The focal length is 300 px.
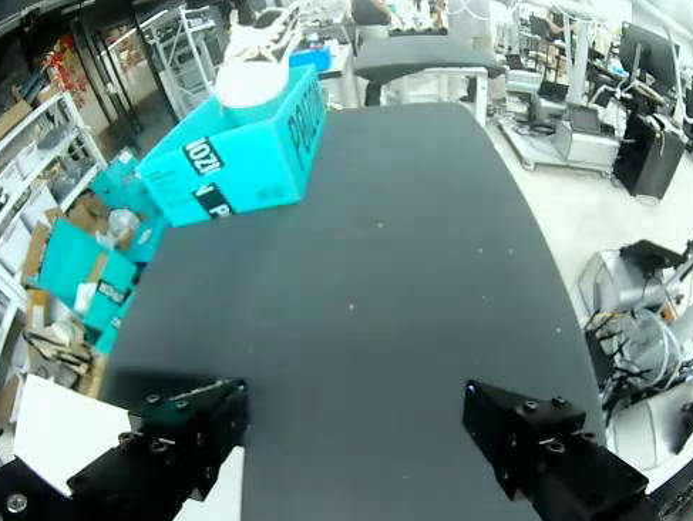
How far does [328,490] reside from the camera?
0.22m

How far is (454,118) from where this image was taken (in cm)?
64.3

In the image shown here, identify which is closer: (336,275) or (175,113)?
(336,275)

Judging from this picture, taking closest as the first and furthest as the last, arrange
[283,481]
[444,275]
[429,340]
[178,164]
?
[283,481], [429,340], [444,275], [178,164]

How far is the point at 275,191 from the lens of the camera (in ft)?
1.58

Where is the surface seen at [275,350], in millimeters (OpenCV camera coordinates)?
(-83, 104, 331)

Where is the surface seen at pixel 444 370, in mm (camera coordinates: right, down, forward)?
(99, 111, 279)

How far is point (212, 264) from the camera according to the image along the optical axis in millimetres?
448

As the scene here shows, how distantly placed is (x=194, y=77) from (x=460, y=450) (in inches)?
157.58

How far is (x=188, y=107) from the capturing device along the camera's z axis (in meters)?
3.04

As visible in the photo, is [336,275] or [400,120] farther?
[400,120]

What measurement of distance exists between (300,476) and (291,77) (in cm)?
81.2

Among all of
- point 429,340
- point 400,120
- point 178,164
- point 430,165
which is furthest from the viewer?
point 400,120

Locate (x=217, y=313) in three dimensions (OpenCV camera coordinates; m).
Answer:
(-0.178, 0.071, 0.382)

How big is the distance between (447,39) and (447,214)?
1.99m

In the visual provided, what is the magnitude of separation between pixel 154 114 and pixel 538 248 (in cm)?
400.1

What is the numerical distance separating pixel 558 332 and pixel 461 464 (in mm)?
183

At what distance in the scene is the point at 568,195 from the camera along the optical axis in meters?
1.41

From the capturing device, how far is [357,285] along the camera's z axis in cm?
36.9

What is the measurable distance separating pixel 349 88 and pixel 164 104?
116.76 inches

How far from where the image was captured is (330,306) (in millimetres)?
357

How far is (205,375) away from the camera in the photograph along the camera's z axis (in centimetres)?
32.4

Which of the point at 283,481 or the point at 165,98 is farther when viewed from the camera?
the point at 165,98
